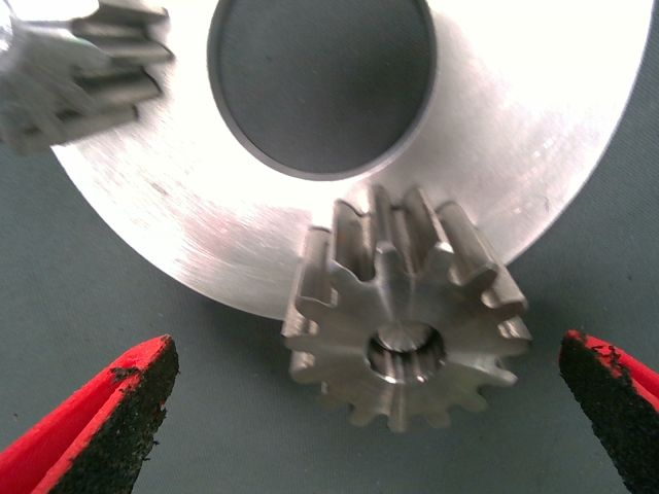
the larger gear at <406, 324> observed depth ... 83 millimetres
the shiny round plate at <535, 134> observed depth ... 90 millimetres
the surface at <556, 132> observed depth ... 90 millimetres
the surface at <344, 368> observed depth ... 84 millimetres
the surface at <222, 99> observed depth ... 94 millimetres
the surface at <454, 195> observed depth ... 97 millimetres
